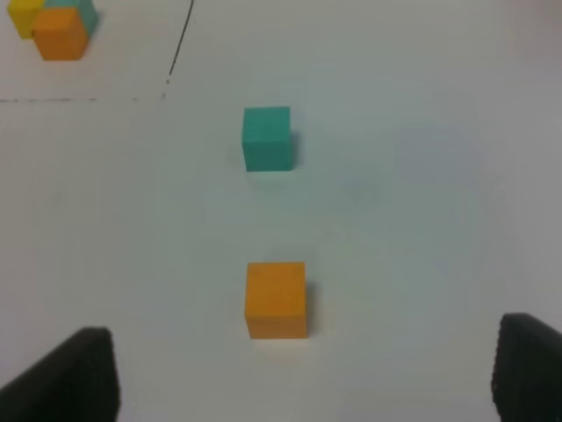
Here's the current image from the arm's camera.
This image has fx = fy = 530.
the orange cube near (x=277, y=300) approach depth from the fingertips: 0.202 m
